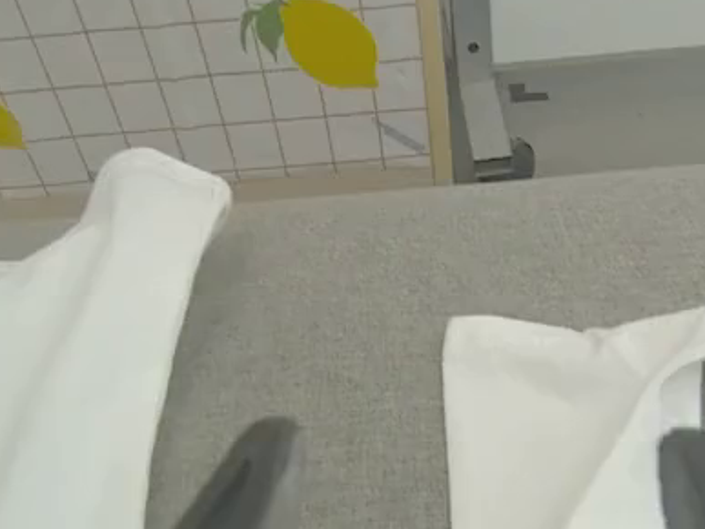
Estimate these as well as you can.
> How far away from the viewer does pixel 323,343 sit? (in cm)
Around 30.1 cm.
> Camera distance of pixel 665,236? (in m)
Around 0.329 m.
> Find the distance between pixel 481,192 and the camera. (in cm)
Around 37.6 cm.
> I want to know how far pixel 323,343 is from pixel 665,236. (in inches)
Around 5.3 in.
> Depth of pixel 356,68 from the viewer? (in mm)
Around 866 mm.
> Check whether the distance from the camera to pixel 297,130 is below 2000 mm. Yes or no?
Yes.
